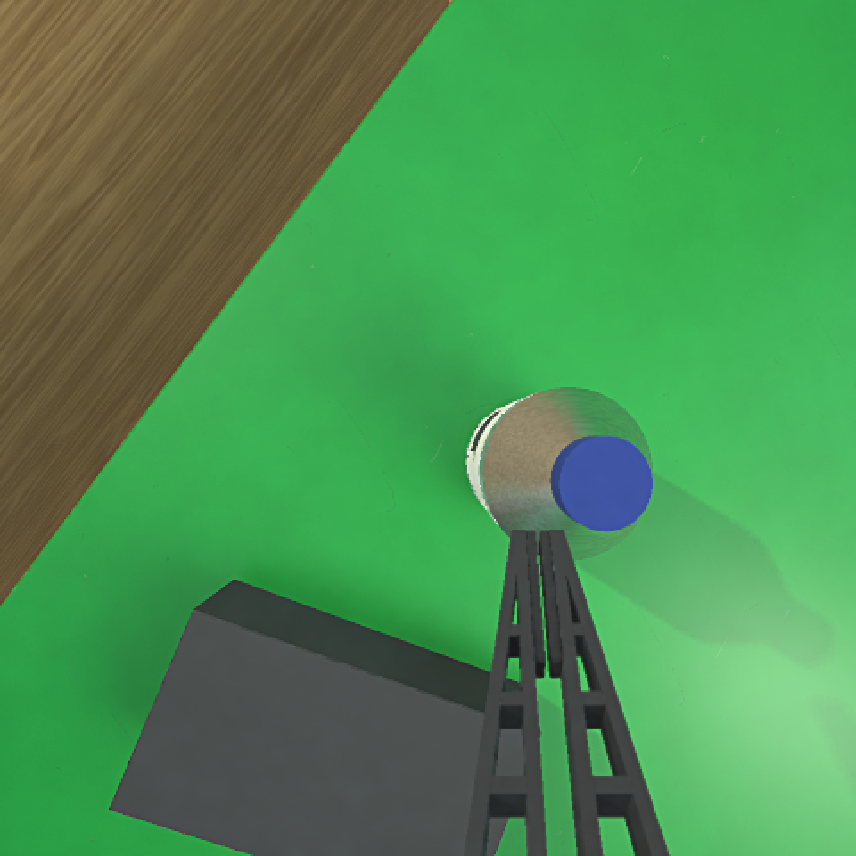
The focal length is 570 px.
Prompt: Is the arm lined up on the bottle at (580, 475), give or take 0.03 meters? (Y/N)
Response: Y

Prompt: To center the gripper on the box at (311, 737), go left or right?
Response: The answer is left.

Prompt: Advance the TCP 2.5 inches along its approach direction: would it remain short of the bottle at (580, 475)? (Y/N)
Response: N

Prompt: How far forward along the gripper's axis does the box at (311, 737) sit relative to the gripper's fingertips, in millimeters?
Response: 27 millimeters or so.

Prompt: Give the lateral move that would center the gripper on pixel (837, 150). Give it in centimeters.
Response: Close to 20.6 centimeters to the right.

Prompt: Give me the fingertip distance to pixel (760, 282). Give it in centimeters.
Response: That's about 28.6 centimeters.

